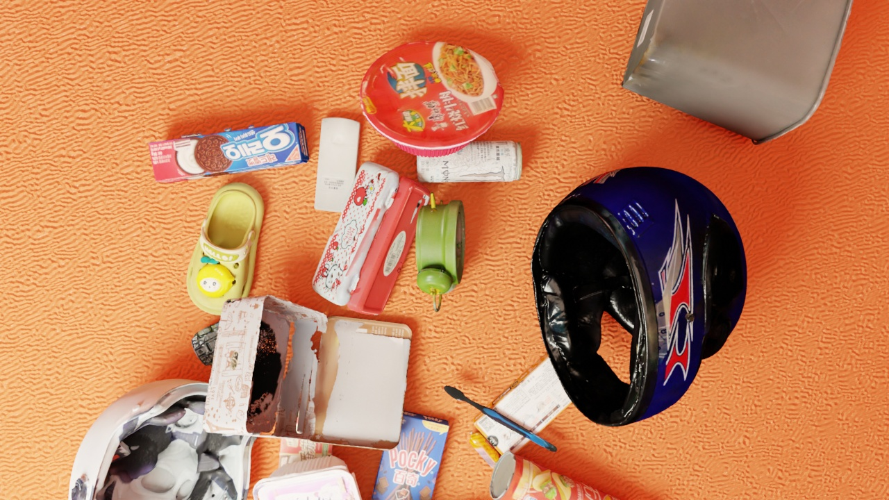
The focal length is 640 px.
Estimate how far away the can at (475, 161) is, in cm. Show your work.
Edge pixels: (416, 162), (522, 161)
Physical size across the view ≈ 15.0 cm
Size in the image = sqrt((522 - 416)^2 + (162 - 161)^2) = 106 px
Depth = focal length * physical size / size in the image = 640 * 15.0 / 106 = 90.6 cm
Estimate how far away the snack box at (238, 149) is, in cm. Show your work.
Edge pixels: (151, 163), (306, 140)
Physical size across the view ≈ 22.0 cm
Size in the image = sqrt((306 - 151)^2 + (163 - 140)^2) = 157 px
Depth = focal length * physical size / size in the image = 640 * 22.0 / 157 = 89.7 cm
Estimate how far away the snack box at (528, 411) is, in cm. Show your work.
Edge pixels: (488, 441), (558, 378)
Physical size across the view ≈ 13.8 cm
Size in the image = sqrt((558 - 488)^2 + (441 - 378)^2) = 94 px
Depth = focal length * physical size / size in the image = 640 * 13.8 / 94 = 94.0 cm
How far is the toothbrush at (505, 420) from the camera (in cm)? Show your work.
Edge pixels: (444, 387), (556, 450)
Physical size across the view ≈ 18.5 cm
Size in the image = sqrt((556 - 444)^2 + (450 - 387)^2) = 129 px
Depth = focal length * physical size / size in the image = 640 * 18.5 / 129 = 91.8 cm
